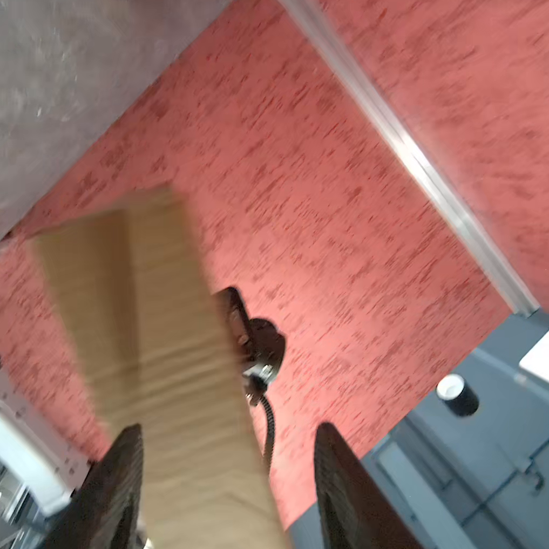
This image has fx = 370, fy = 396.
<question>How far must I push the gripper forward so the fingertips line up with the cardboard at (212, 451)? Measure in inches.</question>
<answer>About 0.4 in.</answer>
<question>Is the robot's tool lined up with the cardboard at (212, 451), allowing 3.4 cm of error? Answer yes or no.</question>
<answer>Yes.</answer>
